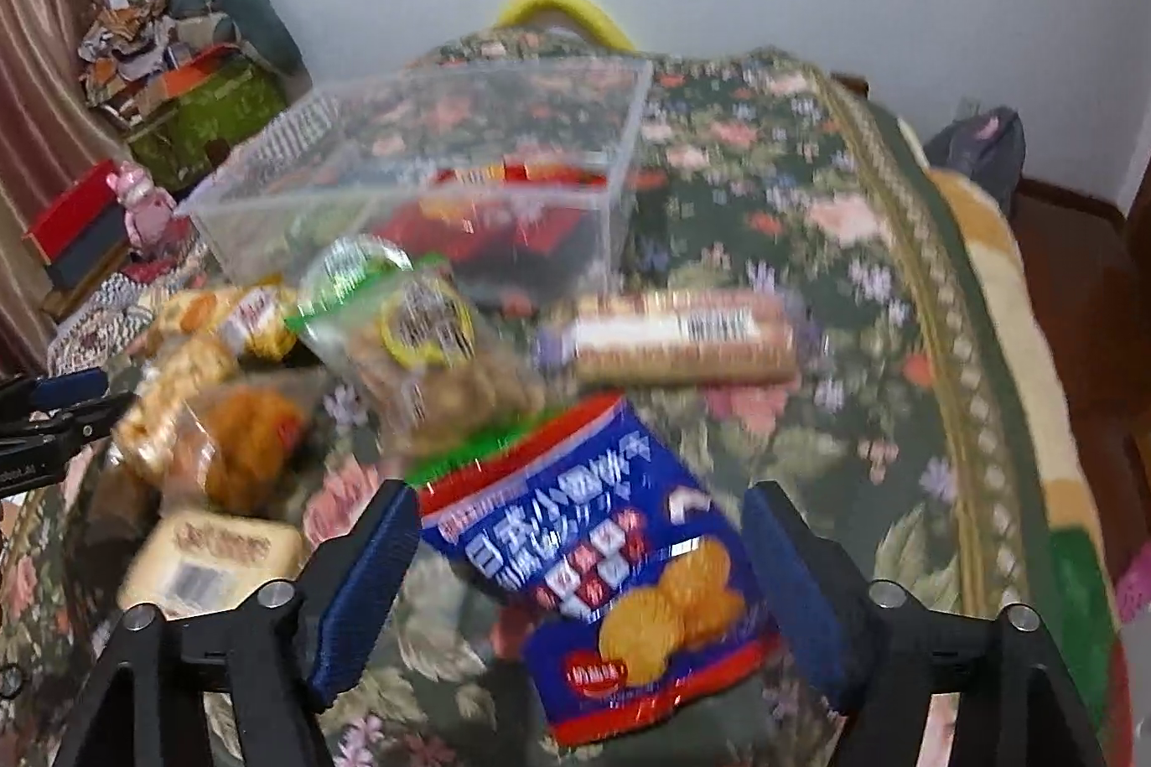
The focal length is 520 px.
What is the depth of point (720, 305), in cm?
21.7
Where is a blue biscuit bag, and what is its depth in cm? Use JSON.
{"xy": [602, 585], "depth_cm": 13.0}
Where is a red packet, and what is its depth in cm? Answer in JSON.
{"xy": [501, 216], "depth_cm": 20.9}
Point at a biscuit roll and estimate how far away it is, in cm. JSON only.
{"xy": [677, 334], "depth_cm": 20.7}
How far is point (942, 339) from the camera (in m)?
0.211
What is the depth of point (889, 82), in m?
1.141
